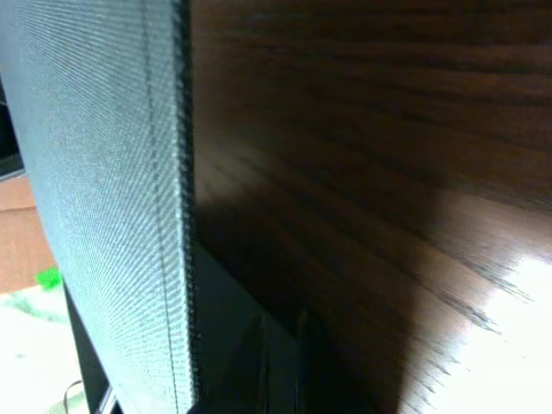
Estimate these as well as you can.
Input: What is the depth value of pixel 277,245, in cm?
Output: roughly 18.1 cm
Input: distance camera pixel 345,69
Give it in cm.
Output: roughly 12.8 cm
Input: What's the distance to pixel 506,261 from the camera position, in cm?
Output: roughly 10.1 cm
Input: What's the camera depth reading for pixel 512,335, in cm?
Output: roughly 10.4 cm
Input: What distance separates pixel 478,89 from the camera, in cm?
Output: roughly 9.7 cm
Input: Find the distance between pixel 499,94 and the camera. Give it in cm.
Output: roughly 9.4 cm
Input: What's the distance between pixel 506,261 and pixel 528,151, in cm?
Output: roughly 3.0 cm
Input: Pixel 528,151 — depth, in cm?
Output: roughly 9.1 cm
